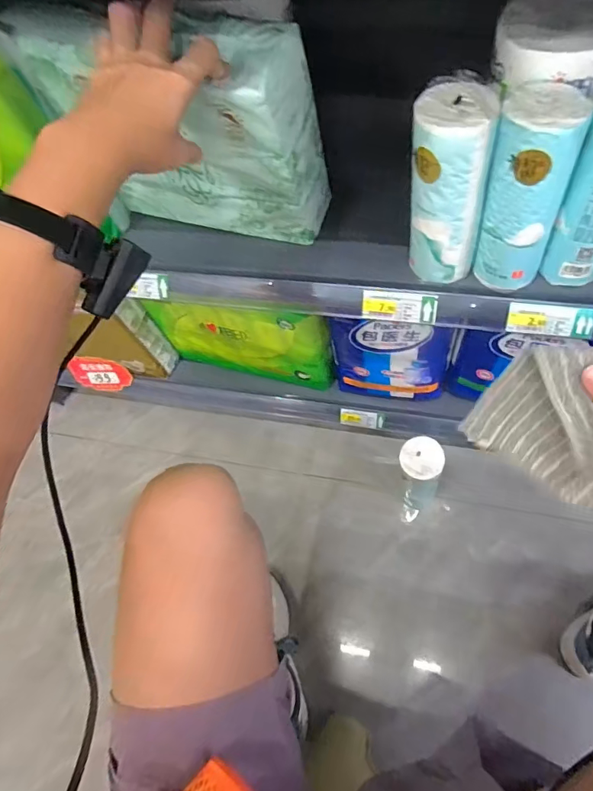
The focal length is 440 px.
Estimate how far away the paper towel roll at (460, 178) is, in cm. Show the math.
Edges: (462, 73), (427, 283)
Actual size ≈ 23.3 cm
Size in pixels = √((462 - 427)² + (283 - 73)²) = 213 px
Depth = focal length × actual size / size in pixels = 440 × 23.3 / 213 = 48.1 cm
